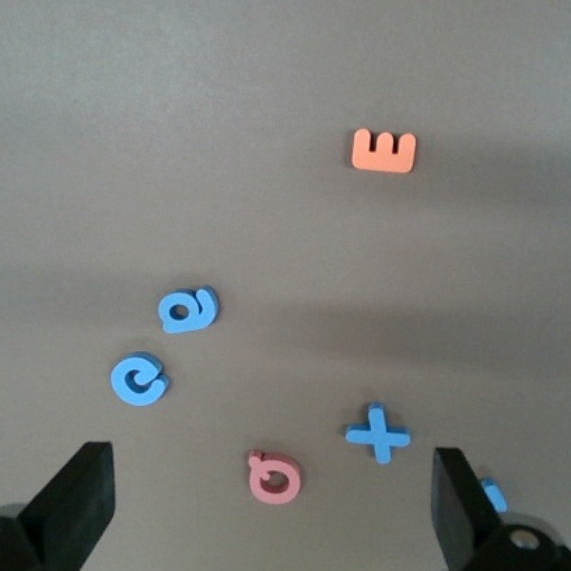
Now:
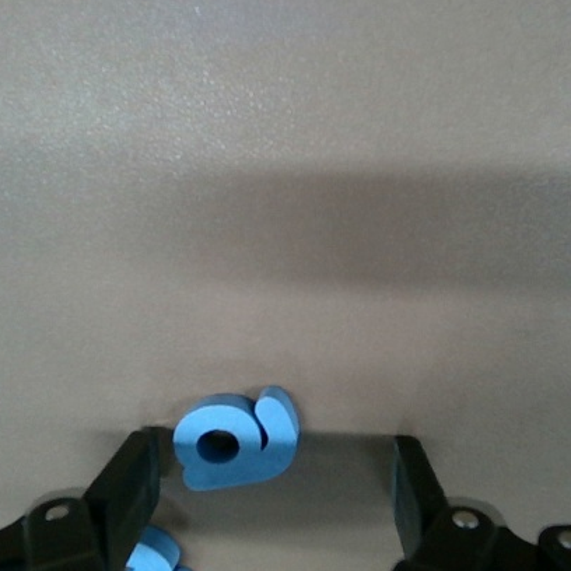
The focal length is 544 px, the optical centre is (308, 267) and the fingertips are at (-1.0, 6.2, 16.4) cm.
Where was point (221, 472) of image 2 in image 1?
[181, 324]
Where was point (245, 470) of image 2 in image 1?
[192, 324]
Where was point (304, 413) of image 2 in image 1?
[220, 299]
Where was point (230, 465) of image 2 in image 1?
[185, 321]
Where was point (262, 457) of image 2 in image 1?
[200, 317]
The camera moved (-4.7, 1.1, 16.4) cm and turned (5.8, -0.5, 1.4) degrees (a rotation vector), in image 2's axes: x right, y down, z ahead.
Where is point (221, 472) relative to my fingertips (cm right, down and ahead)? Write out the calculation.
Match in image 1: (181, 324)
Lens distortion: small
Without the rotation = (181, 324) rotated by (-5.8, 0.5, -1.4) degrees = (186, 383)
Disparity in y = 383 - 472 = -89 px
Pixels from centre = 383 - 267 = 116 px
Depth = (focal length × move down - pixels from centre × move ahead) / disparity = (544 × 1.1 - 116 × 16.4) / (-89) = (598.4 - 1902.4) / (-89) = -1304 / (-89) = 14.7 cm
Right of the camera = (x - centre x) × depth / focal length = (221 - 308) × 14.7 / 544 = -2.4 cm
Down from the camera = (y - centre y) × depth / focal length = (472 - 267) × 14.7 / 544 = 5.5 cm
Offset = (right, down, depth) - fingertips = (-2.4, 5.5, 14.7) - (-1.0, 6.2, 16.4) = (-1.4, -0.7, -1.7) cm
Would the fingertips close on that exact spot? yes
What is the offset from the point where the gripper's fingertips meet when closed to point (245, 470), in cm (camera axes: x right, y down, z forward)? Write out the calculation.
Match in image 1: (192, 324)
Lens distortion: small
Without the rotation = (192, 324) rotated by (-5.8, 0.5, -1.4) degrees = (197, 383)
Disparity in y = 383 - 470 = -87 px
Pixels from centre = 383 - 267 = 116 px
Depth = (focal length × move down - pixels from centre × move ahead) / disparity = (544 × 1.1 - 116 × 16.4) / (-87) = (598.4 - 1902.4) / (-87) = -1304 / (-87) = 15.0 cm
Right of the camera = (x - centre x) × depth / focal length = (245 - 308) × 15.0 / 544 = -1.7 cm
Down from the camera = (y - centre y) × depth / focal length = (470 - 267) × 15.0 / 544 = 5.6 cm
Offset = (right, down, depth) - fingertips = (-1.7, 5.6, 15.0) - (-1.0, 6.2, 16.4) = (-0.7, -0.6, -1.4) cm
Would the fingertips close on that exact spot? yes
